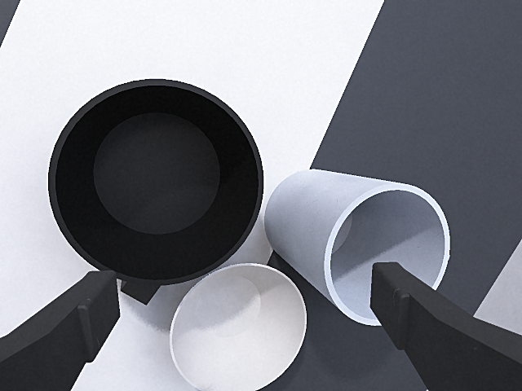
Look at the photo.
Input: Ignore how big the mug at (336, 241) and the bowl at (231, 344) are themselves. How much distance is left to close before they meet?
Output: 0.8 cm
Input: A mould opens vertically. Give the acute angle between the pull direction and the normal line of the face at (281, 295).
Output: 61 deg
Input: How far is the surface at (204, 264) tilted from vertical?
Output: 4 deg
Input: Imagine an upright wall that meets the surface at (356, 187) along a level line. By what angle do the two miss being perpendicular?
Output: 90 deg
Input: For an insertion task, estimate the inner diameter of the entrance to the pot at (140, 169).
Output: 11.1 cm
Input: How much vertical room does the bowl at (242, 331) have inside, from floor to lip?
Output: 4.0 cm
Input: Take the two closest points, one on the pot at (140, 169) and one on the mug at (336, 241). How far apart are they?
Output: 2.9 cm
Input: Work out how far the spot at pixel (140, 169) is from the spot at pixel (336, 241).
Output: 17.3 cm
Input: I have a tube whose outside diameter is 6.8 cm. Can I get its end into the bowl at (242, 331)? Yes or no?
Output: yes
